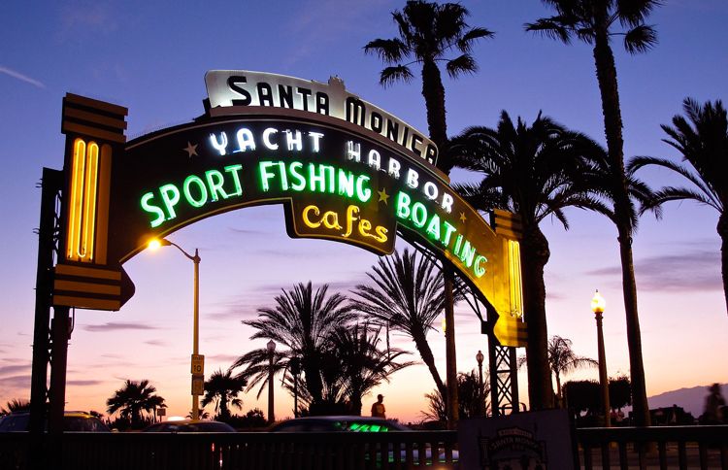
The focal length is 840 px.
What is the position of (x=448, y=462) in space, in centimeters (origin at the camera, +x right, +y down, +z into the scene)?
(79, 213, 782)

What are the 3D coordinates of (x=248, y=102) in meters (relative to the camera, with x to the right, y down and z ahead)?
(-1.79, -2.06, 13.00)

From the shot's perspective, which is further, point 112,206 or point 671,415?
point 671,415

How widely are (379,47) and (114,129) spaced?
21.3 metres

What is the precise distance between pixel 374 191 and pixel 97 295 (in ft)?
17.1

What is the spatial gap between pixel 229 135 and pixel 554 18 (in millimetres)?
22673

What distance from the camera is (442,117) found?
96.4 feet

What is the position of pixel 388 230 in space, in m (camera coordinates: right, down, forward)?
(0.42, -0.07, 14.26)

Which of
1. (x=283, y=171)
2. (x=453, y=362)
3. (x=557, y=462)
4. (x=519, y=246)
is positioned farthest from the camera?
(x=453, y=362)

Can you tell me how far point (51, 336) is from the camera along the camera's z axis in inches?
414

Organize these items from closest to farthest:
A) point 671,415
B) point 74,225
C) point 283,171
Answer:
point 74,225 → point 283,171 → point 671,415

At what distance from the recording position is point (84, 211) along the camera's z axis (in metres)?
11.0

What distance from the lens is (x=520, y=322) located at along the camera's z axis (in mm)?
16578

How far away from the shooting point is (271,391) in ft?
126

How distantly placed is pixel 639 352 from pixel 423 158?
15.9 m

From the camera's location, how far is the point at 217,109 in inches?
494

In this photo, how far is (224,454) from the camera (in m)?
9.38

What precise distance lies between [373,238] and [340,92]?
2529mm

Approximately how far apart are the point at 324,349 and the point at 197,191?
1069 inches

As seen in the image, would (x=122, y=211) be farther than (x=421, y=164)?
No

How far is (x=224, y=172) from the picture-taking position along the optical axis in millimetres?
12422

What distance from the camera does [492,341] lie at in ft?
53.6

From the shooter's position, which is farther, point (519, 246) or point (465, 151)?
point (465, 151)
